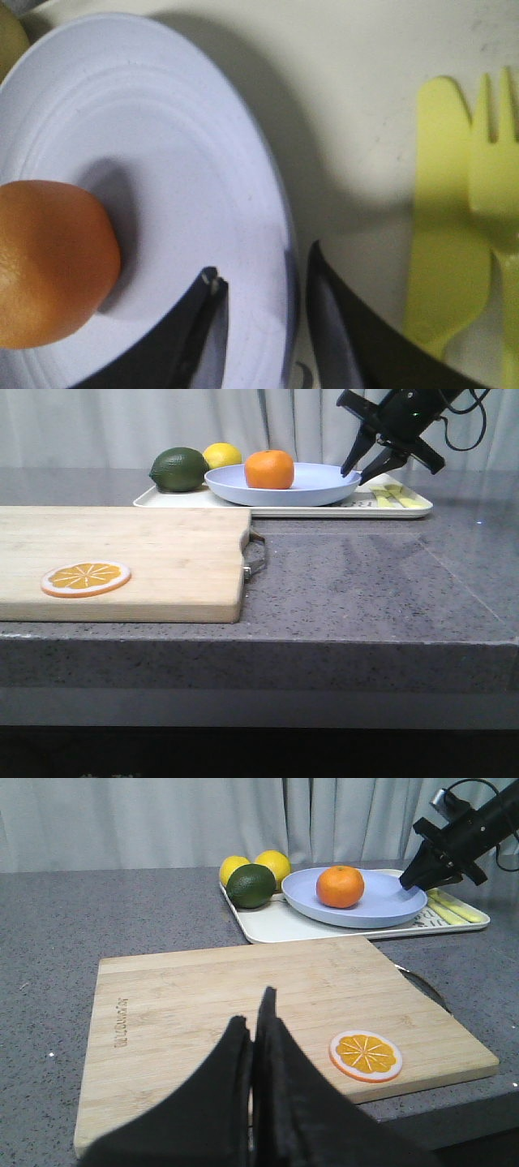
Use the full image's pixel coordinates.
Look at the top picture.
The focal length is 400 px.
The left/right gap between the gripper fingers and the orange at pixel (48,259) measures 8.3 centimeters to the left.
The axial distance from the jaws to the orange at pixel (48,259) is 3.6 centimeters.
